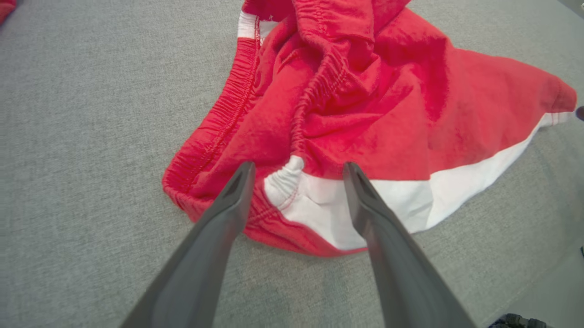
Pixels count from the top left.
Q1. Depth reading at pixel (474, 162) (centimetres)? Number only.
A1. 15.5

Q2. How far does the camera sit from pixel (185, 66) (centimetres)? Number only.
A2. 17.0

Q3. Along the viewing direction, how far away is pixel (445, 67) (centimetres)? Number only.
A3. 14.7

